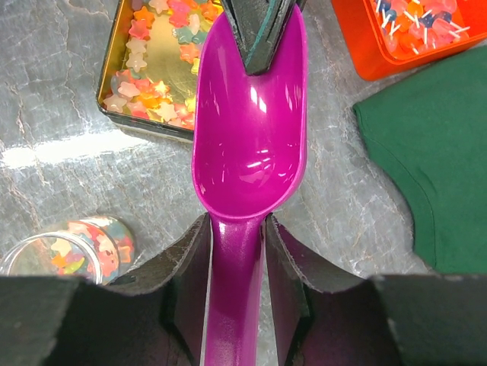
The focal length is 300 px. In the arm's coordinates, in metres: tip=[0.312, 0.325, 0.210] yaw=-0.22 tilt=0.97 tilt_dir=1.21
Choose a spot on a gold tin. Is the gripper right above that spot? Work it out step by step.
Gold tin: pixel (166, 66)
Going straight down, the gripper lands at: (238, 225)
Error right in the picture ≈ -0.047 m
Error up in the picture ≈ 0.169 m
Picture right, in the arm's axes = (cos(yaw), sin(yaw)) = (cos(-0.22), sin(-0.22)) = (0.976, -0.218)
Picture up, in the arm's axes = (-sin(yaw), cos(yaw)) = (0.218, 0.976)
Move = error right × picture right + error up × picture up = -0.047 × (0.976, -0.218) + 0.169 × (0.218, 0.976) = (-0.009, 0.175) m
Target = tip + move = (0.312, 0.325) + (-0.009, 0.175) = (0.303, 0.500) m
Length of the move = √((-0.009)² + 0.175²) = 0.175 m
Lined up (within 0.02 m)? 0.175 ≥ 0.02, so no
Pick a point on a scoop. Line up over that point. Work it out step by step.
Scoop: pixel (249, 150)
Going straight down, the gripper lands at: (238, 225)
Error right in the picture ≈ 0.008 m
Error up in the picture ≈ 0.040 m
Picture right, in the arm's axes = (cos(yaw), sin(yaw)) = (cos(-0.22), sin(-0.22)) = (0.976, -0.218)
Picture up, in the arm's axes = (-sin(yaw), cos(yaw)) = (0.218, 0.976)
Move = error right × picture right + error up × picture up = 0.008 × (0.976, -0.218) + 0.040 × (0.218, 0.976) = (0.017, 0.037) m
Target = tip + move = (0.312, 0.325) + (0.017, 0.037) = (0.329, 0.362) m
Length of the move = √(0.017² + 0.037²) = 0.041 m
Lined up before moving (within 0.02 m)? 0.041 ≥ 0.02, so no
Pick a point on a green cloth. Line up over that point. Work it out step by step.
Green cloth: pixel (423, 126)
Going straight down, the gripper lands at: (238, 225)
Error right in the picture ≈ 0.271 m
Error up in the picture ≈ 0.112 m
Picture right, in the arm's axes = (cos(yaw), sin(yaw)) = (cos(-0.22), sin(-0.22)) = (0.976, -0.218)
Picture up, in the arm's axes = (-sin(yaw), cos(yaw)) = (0.218, 0.976)
Move = error right × picture right + error up × picture up = 0.271 × (0.976, -0.218) + 0.112 × (0.218, 0.976) = (0.289, 0.050) m
Target = tip + move = (0.312, 0.325) + (0.289, 0.050) = (0.601, 0.375) m
Length of the move = √(0.289² + 0.050²) = 0.293 m
Lined up before moving (within 0.02 m)? 0.293 ≥ 0.02, so no
